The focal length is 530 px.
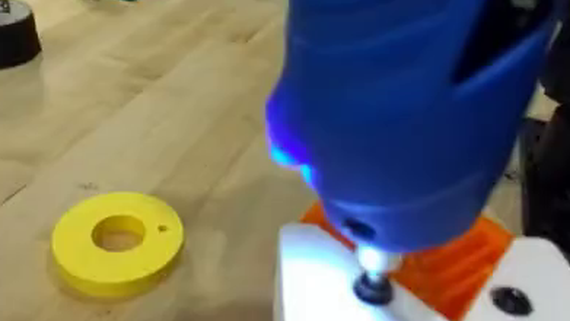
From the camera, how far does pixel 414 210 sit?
11.9 centimetres

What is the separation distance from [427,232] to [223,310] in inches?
9.48

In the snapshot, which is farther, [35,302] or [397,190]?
[35,302]

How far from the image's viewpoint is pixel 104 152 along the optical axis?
0.458 metres

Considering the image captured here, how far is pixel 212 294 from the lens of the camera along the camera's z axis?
35.0cm

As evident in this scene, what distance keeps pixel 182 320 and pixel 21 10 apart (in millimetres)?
418

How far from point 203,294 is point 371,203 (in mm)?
254

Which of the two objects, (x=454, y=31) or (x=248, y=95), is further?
(x=248, y=95)

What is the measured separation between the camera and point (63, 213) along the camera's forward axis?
15.43 inches

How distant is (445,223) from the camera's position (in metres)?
0.124

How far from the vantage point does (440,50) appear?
9.6 centimetres

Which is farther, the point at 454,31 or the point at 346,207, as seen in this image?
the point at 346,207

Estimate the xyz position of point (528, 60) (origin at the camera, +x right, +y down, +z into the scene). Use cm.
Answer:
(4.5, -1.8, 10.1)

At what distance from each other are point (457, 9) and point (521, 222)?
0.401 meters

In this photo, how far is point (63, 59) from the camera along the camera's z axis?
588 millimetres

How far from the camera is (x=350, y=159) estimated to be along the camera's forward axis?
11.3cm

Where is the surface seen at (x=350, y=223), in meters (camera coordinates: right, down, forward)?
(0.015, 0.014, 0.122)

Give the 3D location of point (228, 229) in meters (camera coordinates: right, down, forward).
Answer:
(-0.043, 0.053, 0.401)

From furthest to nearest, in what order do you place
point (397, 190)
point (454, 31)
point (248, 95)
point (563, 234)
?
point (248, 95)
point (563, 234)
point (397, 190)
point (454, 31)

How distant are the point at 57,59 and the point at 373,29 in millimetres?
566

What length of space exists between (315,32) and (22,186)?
1.232 ft

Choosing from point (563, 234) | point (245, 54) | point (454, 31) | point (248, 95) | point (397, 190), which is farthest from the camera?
point (245, 54)

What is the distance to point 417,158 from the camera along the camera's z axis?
0.109 meters
